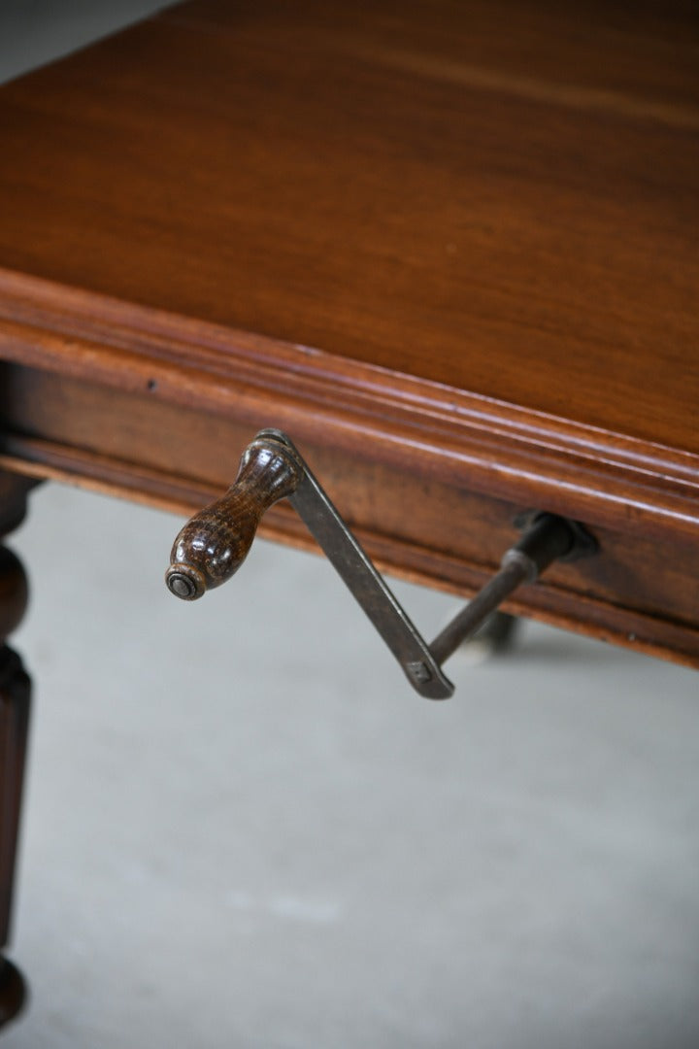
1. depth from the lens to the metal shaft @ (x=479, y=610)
About 99.5 cm.
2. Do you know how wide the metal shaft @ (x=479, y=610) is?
About 1.1 cm.
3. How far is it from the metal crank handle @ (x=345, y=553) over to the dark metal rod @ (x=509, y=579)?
About 10.5 cm.
